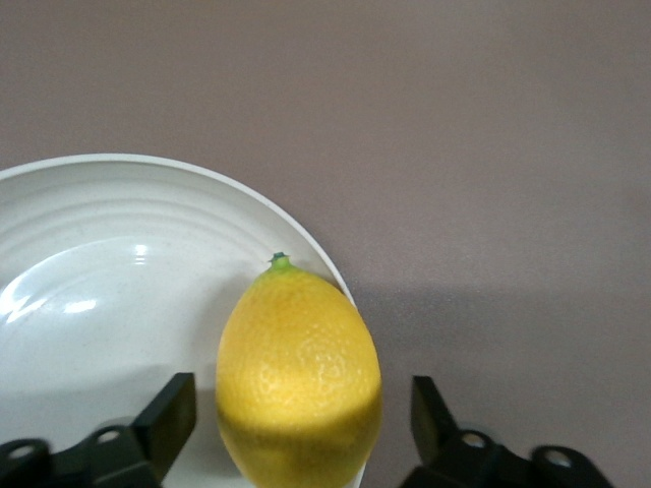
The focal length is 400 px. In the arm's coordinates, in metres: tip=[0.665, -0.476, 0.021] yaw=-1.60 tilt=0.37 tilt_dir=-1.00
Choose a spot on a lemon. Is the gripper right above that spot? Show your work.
Lemon: at (299, 388)
Where the gripper would land: (303, 397)
Error right in the image ≈ -0.011 m
Error up in the image ≈ 0.014 m
Image right, in the arm's axes = (cos(yaw), sin(yaw)) = (cos(-1.60), sin(-1.60)) = (-0.029, -1.000)
Image up, in the arm's axes = (-sin(yaw), cos(yaw)) = (1.000, -0.029)
Move = error right * image right + error up * image up = -0.011 * (-0.029, -1.000) + 0.014 * (1.000, -0.029) = (0.014, 0.011) m
Target = tip + move = (0.665, -0.476) + (0.014, 0.011) = (0.679, -0.465) m
Distance to move = sqrt(0.014^2 + 0.011^2) = 0.018 m
Lined up (within 0.02 m)? 0.018 < 0.02, so yes
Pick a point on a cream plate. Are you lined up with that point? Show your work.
Cream plate: at (132, 253)
Where the gripper would land: (303, 397)
Error right in the image ≈ -0.070 m
Error up in the image ≈ 0.061 m
Image right, in the arm's axes = (cos(yaw), sin(yaw)) = (cos(-1.60), sin(-1.60)) = (-0.029, -1.000)
Image up, in the arm's axes = (-sin(yaw), cos(yaw)) = (1.000, -0.029)
Move = error right * image right + error up * image up = -0.070 * (-0.029, -1.000) + 0.061 * (1.000, -0.029) = (0.063, 0.068) m
Target = tip + move = (0.665, -0.476) + (0.063, 0.068) = (0.728, -0.408) m
Distance to move = sqrt(0.063^2 + 0.068^2) = 0.093 m
Lined up (within 0.02 m)? 0.093 >= 0.02, so no
